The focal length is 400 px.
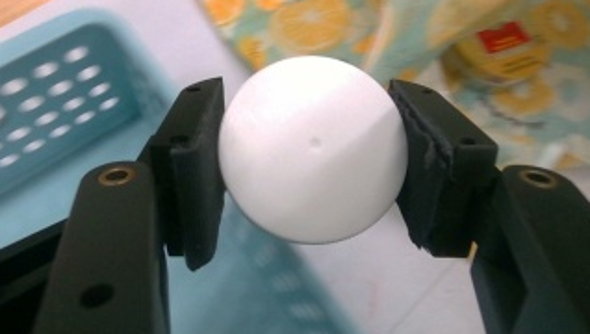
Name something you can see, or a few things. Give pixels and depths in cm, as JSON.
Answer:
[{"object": "ball", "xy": [312, 149], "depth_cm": 8.3}]

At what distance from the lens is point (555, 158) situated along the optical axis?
274mm

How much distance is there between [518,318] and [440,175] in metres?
0.027

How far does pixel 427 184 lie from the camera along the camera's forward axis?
83 millimetres

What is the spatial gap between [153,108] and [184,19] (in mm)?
100

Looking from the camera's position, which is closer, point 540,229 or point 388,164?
point 540,229

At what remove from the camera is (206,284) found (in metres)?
0.219

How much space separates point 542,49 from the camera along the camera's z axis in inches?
10.74

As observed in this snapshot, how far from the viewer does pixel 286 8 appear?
0.855 feet

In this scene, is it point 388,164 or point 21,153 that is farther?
point 21,153

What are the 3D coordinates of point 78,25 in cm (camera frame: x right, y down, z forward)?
(-9.4, -6.2, 16.8)

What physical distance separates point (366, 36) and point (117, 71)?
0.483ft

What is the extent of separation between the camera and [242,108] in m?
0.088

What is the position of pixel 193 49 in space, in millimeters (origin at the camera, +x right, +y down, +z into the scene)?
(-68, -79, 263)

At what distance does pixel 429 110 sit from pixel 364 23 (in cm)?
18.1

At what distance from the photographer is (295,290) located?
0.168 metres

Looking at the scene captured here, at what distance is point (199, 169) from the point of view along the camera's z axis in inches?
3.02

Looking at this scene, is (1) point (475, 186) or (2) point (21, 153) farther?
(2) point (21, 153)
